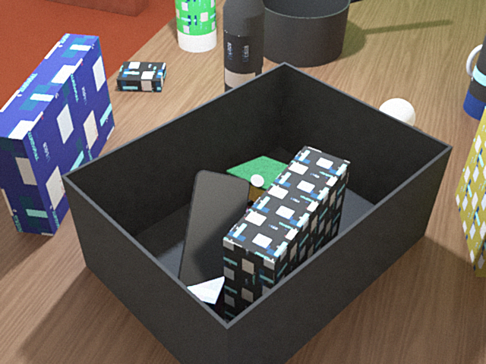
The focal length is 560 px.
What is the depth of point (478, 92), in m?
1.04
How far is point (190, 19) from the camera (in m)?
1.21
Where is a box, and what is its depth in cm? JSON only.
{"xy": [283, 227], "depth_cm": 62.5}
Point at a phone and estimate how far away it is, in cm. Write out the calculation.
Location: (211, 225)
Endpoints: (205, 282), (224, 174)
Span in pixels = sqrt((224 - 205)^2 + (282 - 174)^2) = 110 px
True span: about 14.6 cm
Depth = focal length * true span / span in pixels = 560 * 14.6 / 110 = 74.3 cm
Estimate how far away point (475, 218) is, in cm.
80.3
